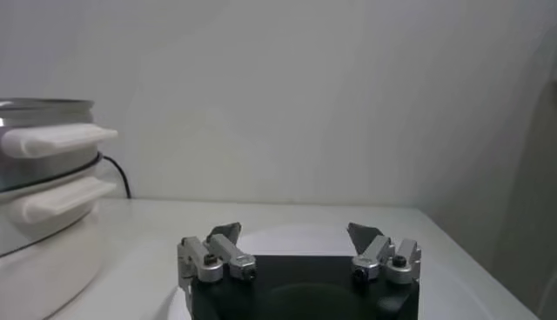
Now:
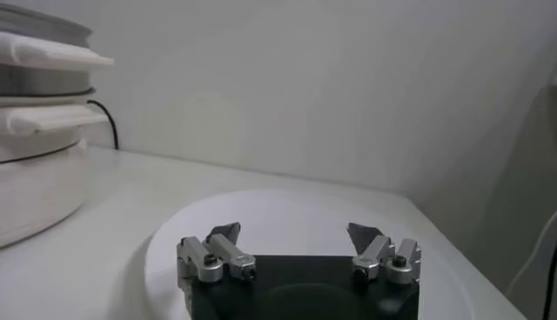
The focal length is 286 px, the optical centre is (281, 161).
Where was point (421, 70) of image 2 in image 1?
[418, 85]
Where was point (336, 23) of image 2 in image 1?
[327, 51]
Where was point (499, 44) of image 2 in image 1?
[492, 50]
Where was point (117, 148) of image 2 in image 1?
[129, 197]
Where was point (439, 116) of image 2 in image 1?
[442, 127]
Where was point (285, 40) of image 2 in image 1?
[280, 74]
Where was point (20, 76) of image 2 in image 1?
[32, 164]
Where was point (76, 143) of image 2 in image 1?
[89, 211]
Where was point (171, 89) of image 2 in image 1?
[174, 134]
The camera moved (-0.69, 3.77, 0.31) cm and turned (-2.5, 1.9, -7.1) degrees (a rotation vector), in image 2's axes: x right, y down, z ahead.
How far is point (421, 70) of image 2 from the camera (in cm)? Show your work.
Match in image 1: (418, 85)
Lens distortion: small
With the camera's turn undone = (418, 85) rotated by (2.5, -1.9, 7.1) degrees = (417, 90)
Shift in y = 90 − 70 = 20 px
Pixels from centre = 90 − 161 = -71 px
Depth = (focal length × move down − pixels from centre × move ahead) ÷ shift = (286 × 3.77 − (-71) × 0.31) ÷ 20 = (1078.22 − (-22.01)) ÷ 20 = 1100.23 ÷ 20 = 55.0 cm
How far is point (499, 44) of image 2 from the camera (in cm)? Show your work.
Match in image 1: (492, 50)
Lens distortion: small
With the camera's turn undone = (492, 50) rotated by (2.5, -1.9, 7.1) degrees = (494, 65)
Shift in y = 65 − 44 = 21 px
Pixels from centre = 65 − 161 = -96 px
Depth = (focal length × move down − pixels from centre × move ahead) ÷ shift = (286 × 3.77 − (-96) × 0.31) ÷ 21 = (1078.22 − (-29.76)) ÷ 21 = 1107.98 ÷ 21 = 52.8 cm
